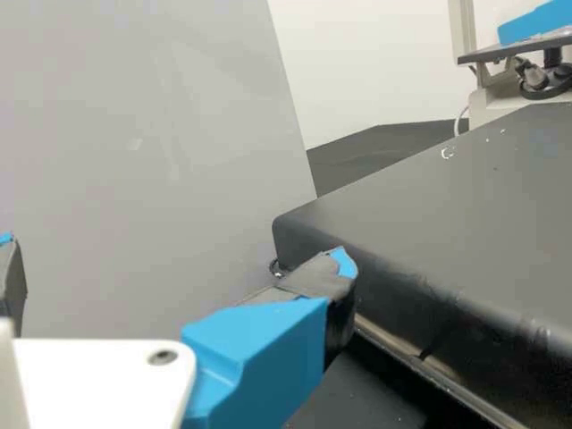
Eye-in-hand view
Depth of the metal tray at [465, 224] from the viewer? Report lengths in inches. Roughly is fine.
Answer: approximately 9 inches
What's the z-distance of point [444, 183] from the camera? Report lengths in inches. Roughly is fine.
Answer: approximately 11 inches
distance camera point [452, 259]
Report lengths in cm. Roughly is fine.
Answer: approximately 19 centimetres
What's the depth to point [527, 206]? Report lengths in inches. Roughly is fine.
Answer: approximately 9 inches
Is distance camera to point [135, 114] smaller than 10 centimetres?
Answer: no
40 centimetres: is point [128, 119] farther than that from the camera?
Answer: no
